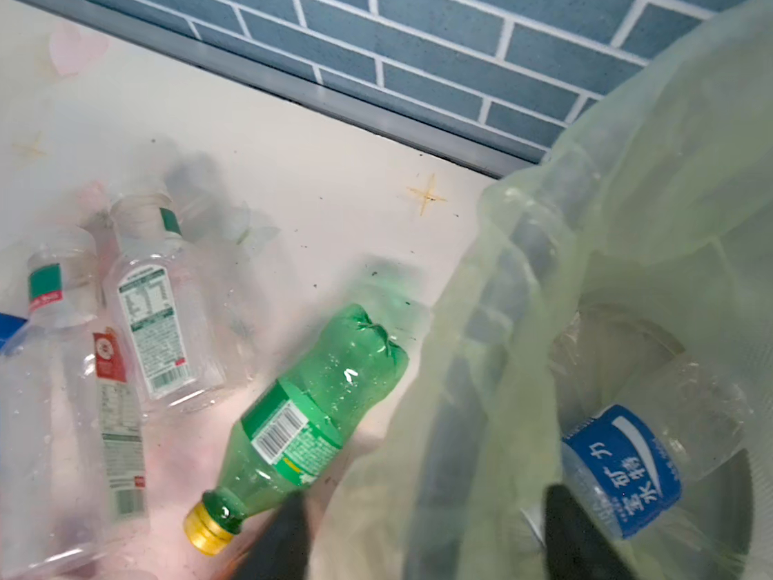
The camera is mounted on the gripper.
Would telling the robot to swing its gripper leftward in the camera frame send it toward it or away from it, with respect to the yellow cap at (209,535)?
Answer:
Toward it.
Reading the image from its top edge downward, does the green bottle at (287,438) come before the yellow cap at (209,535)?
Answer:
Yes.
